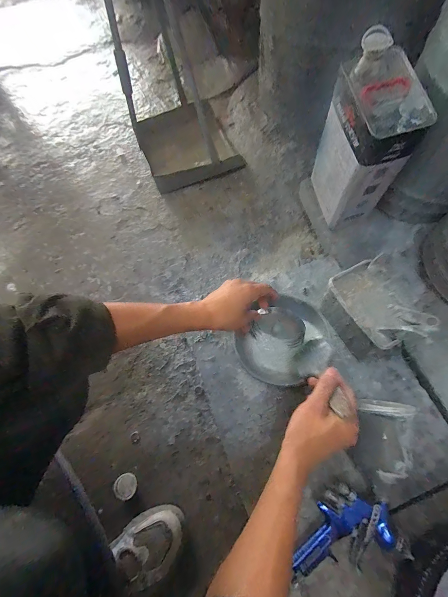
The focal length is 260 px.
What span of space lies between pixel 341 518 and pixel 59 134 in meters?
1.298

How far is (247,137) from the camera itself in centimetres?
84.7

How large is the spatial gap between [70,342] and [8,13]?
1.799m

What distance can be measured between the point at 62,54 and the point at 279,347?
1.480 metres

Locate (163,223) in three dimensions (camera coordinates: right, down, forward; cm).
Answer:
(-16.8, -20.8, 78.4)

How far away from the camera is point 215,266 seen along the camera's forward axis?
0.698 metres

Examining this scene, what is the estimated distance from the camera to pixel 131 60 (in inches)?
42.50

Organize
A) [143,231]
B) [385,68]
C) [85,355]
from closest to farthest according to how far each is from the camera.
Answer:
[85,355]
[385,68]
[143,231]

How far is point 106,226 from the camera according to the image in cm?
80.0

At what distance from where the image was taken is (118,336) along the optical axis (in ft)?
1.047

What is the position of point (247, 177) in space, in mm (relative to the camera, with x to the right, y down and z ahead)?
(77, -354, 803)

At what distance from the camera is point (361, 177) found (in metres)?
0.477

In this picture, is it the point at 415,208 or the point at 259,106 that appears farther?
the point at 259,106

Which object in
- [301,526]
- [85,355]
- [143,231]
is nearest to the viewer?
[85,355]

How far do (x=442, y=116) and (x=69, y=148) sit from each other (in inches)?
39.97

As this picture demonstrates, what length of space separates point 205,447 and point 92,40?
156.4 cm

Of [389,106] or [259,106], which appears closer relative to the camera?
[389,106]

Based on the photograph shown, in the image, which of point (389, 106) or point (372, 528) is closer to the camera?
point (372, 528)

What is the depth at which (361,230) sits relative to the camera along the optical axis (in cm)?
62.2

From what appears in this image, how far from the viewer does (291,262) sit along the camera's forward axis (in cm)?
68.4

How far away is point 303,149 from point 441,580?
35.66 inches

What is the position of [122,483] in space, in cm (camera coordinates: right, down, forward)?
(-19.4, 36.4, 49.2)

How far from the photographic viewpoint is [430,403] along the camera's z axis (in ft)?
1.438
